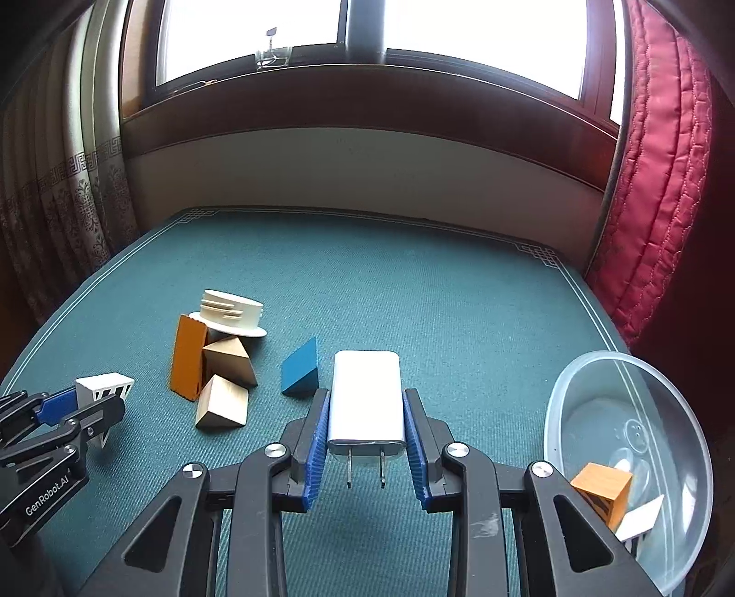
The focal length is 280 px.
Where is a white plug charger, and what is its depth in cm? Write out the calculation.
Location: (366, 400)
Opposite edges: (328, 419), (404, 419)
Size in the image = 404 − 328 = 76 px
True size ≈ 2.8 cm
Depth = focal length × true size ÷ size in the image = 280 × 2.8 ÷ 76 = 10.3 cm
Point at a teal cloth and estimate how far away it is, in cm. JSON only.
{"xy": [437, 294], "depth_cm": 29.2}
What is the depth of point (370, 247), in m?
0.362
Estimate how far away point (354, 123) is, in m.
0.365
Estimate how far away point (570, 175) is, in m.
0.345
